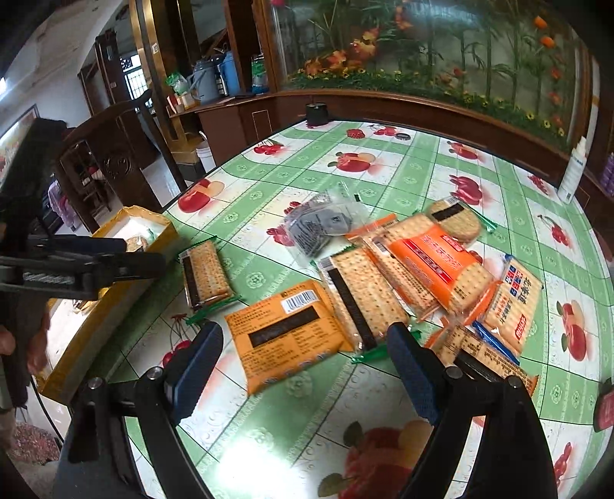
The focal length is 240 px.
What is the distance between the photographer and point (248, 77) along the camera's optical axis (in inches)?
45.15

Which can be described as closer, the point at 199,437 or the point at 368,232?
the point at 199,437

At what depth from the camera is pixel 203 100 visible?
4.162ft

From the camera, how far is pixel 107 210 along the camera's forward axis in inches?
81.87

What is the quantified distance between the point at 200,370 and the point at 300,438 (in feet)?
0.353

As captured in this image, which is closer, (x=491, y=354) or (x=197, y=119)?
(x=491, y=354)

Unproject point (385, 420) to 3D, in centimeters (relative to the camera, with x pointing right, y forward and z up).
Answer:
(6.0, 13.8, -11.9)

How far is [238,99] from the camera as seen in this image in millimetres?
1209

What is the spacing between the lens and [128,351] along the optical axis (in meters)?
0.192

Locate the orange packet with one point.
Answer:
[286,336]

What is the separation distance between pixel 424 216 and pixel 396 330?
16.0 centimetres

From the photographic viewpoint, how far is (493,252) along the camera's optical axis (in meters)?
0.221

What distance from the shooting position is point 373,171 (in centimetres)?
35.6

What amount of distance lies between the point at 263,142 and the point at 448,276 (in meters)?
0.460

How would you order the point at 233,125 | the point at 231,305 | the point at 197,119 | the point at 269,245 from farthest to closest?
the point at 197,119 → the point at 233,125 → the point at 269,245 → the point at 231,305

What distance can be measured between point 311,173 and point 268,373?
312 mm

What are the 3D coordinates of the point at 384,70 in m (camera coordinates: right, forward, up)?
(0.410, 0.868, 0.964)

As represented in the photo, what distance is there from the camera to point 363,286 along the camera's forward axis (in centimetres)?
18.6

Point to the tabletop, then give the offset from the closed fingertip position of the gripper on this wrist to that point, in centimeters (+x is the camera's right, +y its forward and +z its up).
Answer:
(383, 180), offset (12.1, 20.6, 15.7)
